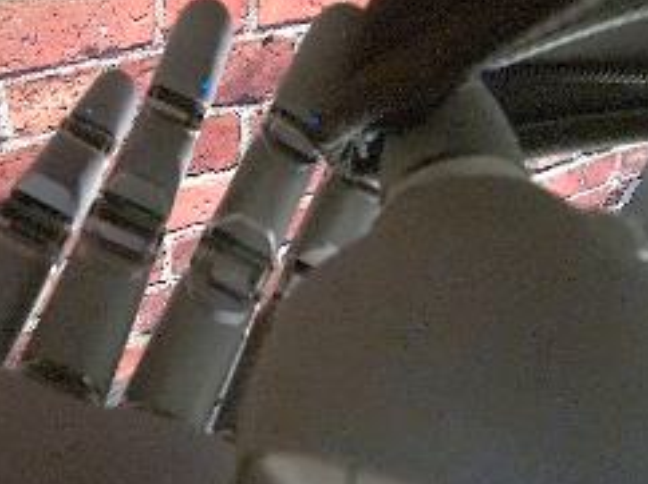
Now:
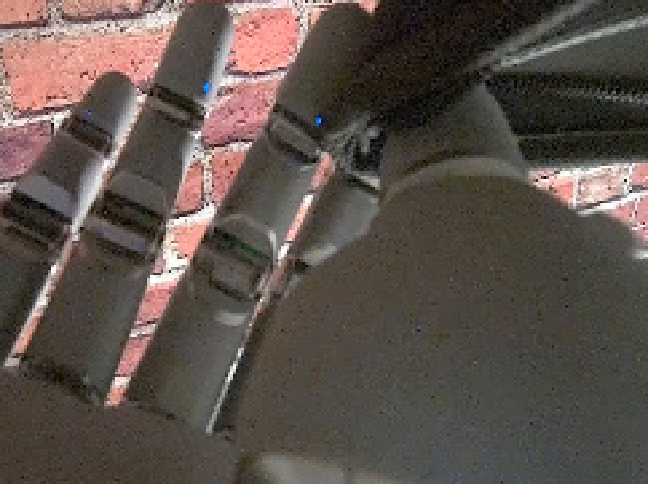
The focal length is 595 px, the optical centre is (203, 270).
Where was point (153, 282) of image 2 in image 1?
hidden
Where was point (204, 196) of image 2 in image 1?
hidden
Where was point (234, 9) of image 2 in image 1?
out of view
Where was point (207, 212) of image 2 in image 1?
hidden
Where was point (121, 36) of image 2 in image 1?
out of view
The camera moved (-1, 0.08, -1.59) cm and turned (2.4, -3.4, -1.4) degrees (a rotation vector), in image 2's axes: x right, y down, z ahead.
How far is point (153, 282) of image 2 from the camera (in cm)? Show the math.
Same point in image 1: hidden, so can't triangulate
Estimated depth: about 68.7 cm
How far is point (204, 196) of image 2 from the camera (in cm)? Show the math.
Same point in image 1: hidden, so can't triangulate
Estimated depth: about 64.5 cm
